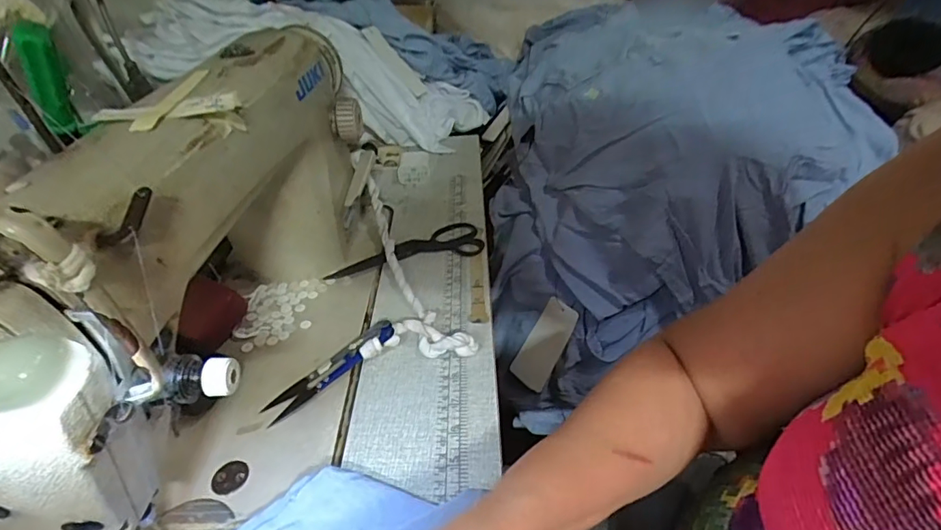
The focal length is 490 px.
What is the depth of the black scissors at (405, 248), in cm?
54.4
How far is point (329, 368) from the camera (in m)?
0.398
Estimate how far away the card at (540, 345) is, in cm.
63.8
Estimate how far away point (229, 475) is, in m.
0.342
